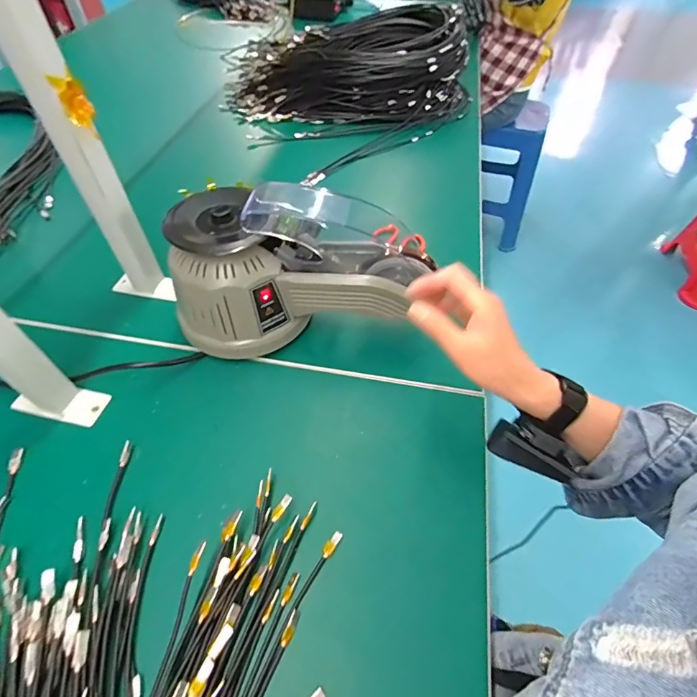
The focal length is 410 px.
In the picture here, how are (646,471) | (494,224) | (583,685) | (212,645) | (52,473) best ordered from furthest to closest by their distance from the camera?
(494,224) → (52,473) → (646,471) → (212,645) → (583,685)

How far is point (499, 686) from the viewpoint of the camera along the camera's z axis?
0.362 metres

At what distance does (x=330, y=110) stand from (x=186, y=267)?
0.660 m

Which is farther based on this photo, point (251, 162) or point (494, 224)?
point (494, 224)

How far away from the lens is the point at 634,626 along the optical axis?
0.211m

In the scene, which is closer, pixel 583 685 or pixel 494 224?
pixel 583 685

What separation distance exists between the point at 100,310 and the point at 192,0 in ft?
5.065

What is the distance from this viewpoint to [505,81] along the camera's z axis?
4.435 feet

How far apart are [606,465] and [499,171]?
1931mm

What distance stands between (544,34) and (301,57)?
2.866 feet

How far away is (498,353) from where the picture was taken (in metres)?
0.328

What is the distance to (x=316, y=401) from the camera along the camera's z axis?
1.484 ft

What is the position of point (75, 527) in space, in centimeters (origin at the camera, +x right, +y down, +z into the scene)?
(-24.7, 16.2, 36.7)

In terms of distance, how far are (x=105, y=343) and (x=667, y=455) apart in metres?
0.593

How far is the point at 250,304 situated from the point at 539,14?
138.4 centimetres

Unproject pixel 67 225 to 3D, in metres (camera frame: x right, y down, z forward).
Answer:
(-0.454, -0.199, 0.657)

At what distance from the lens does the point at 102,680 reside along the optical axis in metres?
0.300

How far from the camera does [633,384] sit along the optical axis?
2.095 m

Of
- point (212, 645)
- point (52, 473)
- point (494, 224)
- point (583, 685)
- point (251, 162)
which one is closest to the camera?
point (583, 685)

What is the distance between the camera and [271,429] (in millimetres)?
428

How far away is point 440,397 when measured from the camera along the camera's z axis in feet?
1.478

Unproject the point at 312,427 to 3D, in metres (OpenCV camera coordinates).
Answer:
(-0.038, 0.084, 0.431)

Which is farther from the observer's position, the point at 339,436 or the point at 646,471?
the point at 339,436
